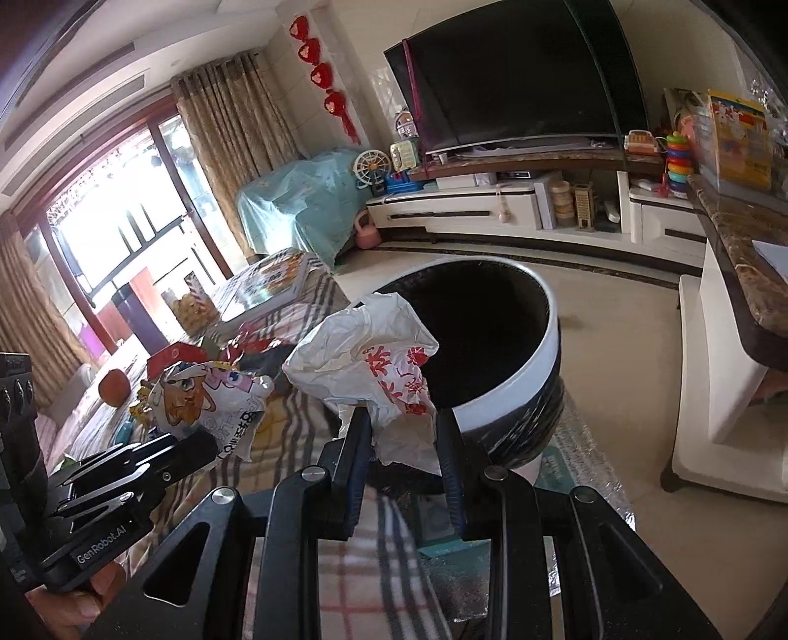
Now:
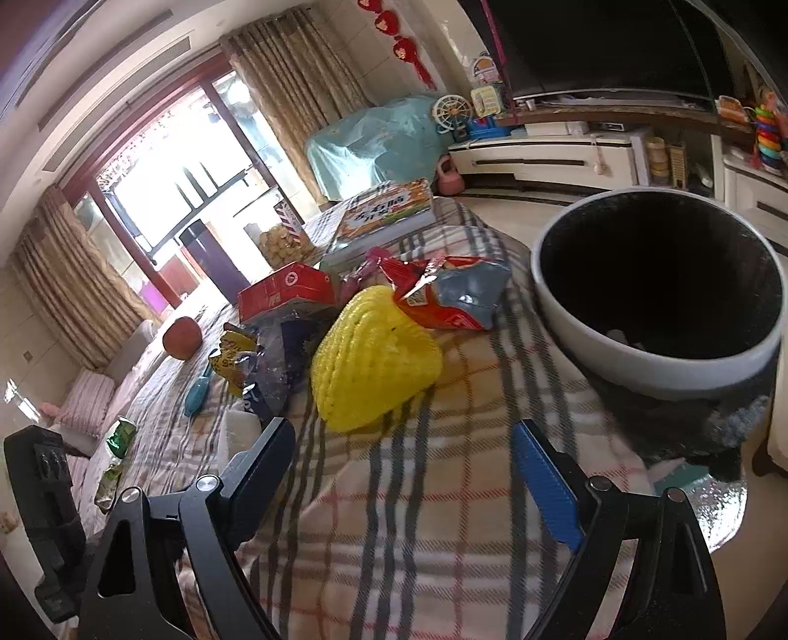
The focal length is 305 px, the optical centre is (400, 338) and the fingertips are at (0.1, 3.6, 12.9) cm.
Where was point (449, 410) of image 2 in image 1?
[257, 446]
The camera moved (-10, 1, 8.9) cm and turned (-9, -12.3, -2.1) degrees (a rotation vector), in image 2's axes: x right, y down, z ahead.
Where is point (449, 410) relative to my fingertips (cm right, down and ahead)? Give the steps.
Match in image 1: (257, 446)
Lens distortion: too large to triangulate
Depth ≈ 16.7 cm
Right of the camera ≈ 2.8 cm
Down from the camera ≈ 4.1 cm
From the fingertips = (right, down, depth) − fingertips = (2.8, 4.1, 16.7) − (0.1, 3.6, 12.9) = (2.7, 0.5, 3.8) cm
Between the fingers? no
